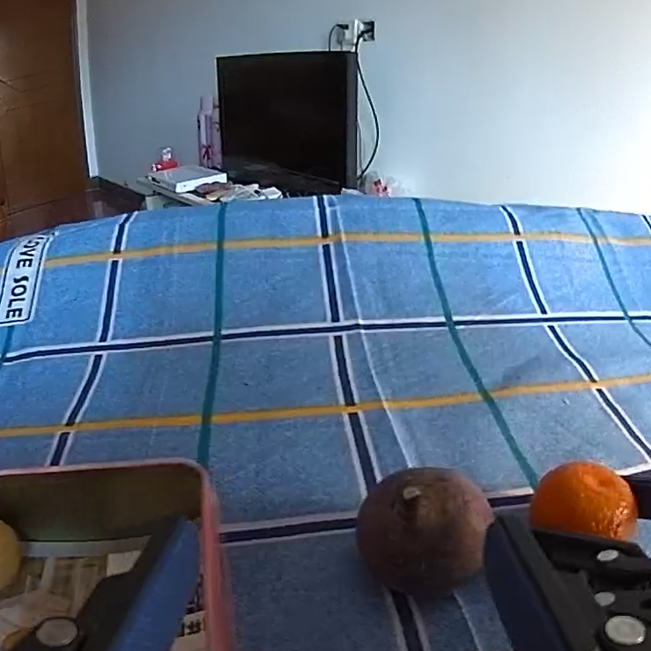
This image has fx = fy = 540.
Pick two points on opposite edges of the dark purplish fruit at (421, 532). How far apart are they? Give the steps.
Physical size ≈ 4.7 cm
Opposite edges: (407, 596), (436, 468)
Size in pixels = √((436 - 407)² + (596 - 468)²) = 131 px
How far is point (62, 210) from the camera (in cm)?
359.7
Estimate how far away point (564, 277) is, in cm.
39.8
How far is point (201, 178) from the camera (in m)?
2.018
